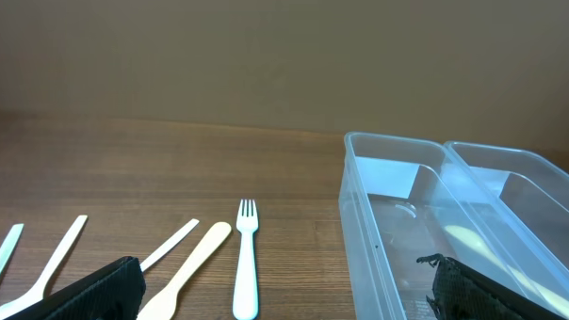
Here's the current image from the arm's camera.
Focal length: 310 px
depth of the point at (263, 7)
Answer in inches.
Approximately 20.0 in.
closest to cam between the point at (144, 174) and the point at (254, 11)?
The closer one is the point at (144, 174).
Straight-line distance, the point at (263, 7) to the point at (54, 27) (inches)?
I get 13.7 in.
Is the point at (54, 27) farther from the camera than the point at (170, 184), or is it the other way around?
The point at (54, 27).
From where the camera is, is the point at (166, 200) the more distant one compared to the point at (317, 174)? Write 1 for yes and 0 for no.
0
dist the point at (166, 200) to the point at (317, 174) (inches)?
approx 8.8 in
